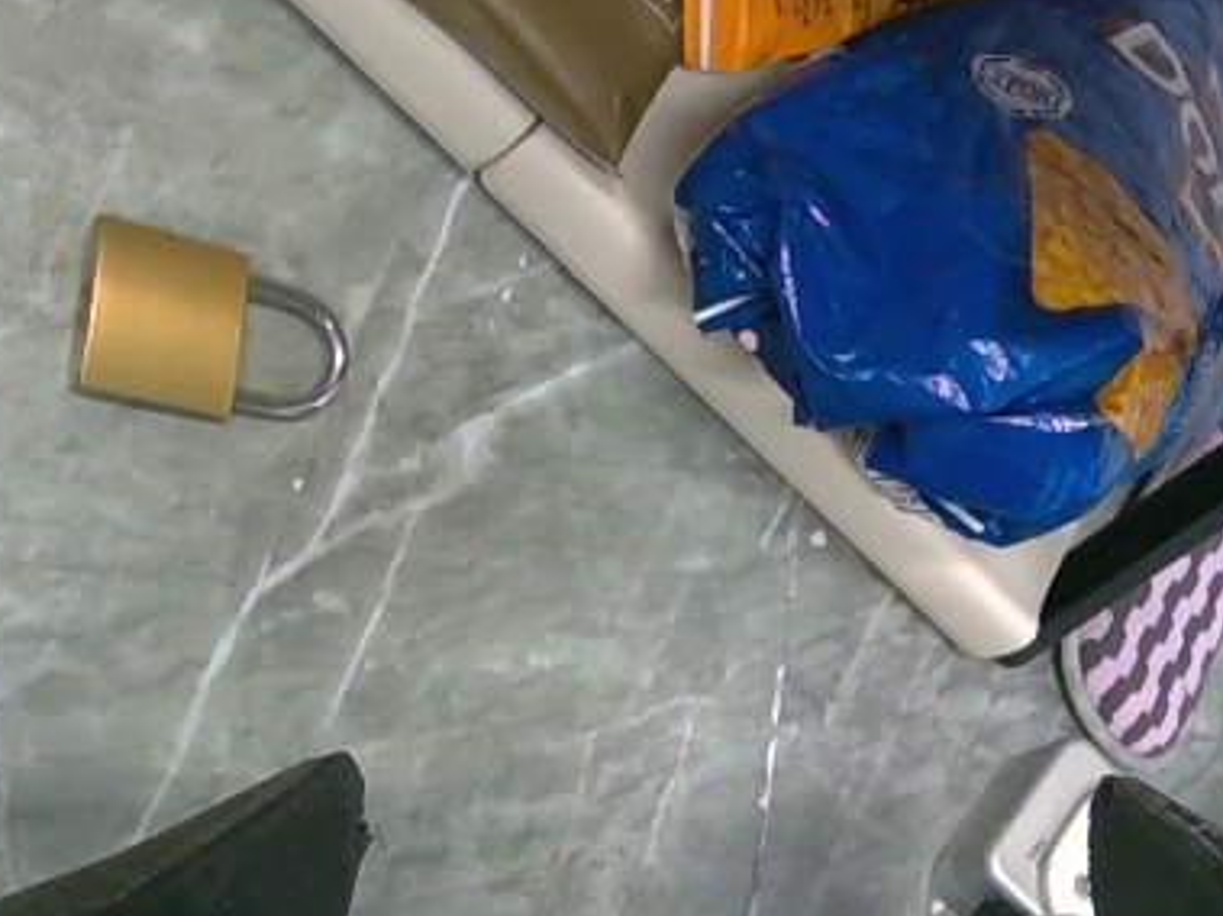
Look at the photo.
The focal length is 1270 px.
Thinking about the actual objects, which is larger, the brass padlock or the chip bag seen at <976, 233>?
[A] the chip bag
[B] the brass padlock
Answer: [A]
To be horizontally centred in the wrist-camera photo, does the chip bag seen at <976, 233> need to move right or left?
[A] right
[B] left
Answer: [B]
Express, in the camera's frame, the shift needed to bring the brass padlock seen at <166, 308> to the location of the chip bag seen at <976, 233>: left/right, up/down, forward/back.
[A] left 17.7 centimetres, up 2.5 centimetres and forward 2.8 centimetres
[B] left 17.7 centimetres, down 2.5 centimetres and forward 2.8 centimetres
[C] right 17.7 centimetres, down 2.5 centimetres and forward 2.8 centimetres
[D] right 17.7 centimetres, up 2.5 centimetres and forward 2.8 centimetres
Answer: [D]
